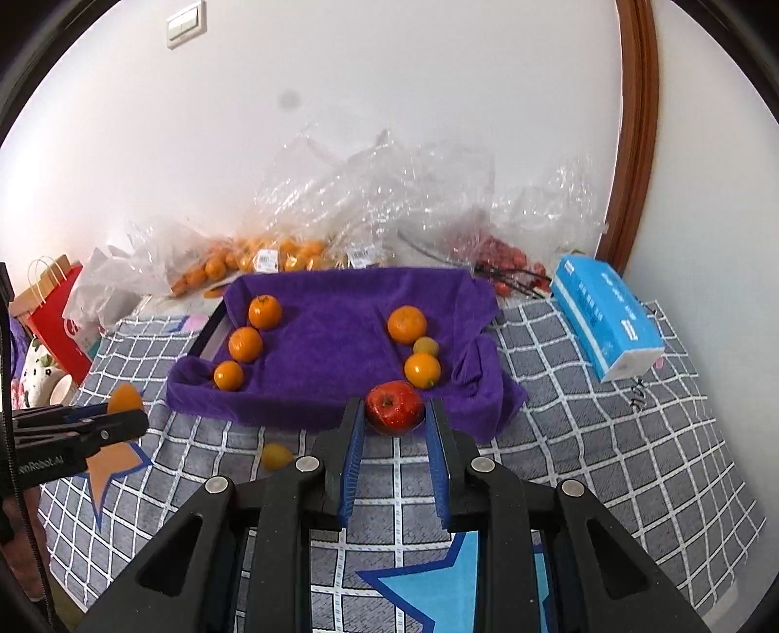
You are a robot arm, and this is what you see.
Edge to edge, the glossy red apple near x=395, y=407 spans 1 in.
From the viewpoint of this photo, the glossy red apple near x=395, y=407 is 4 in away.
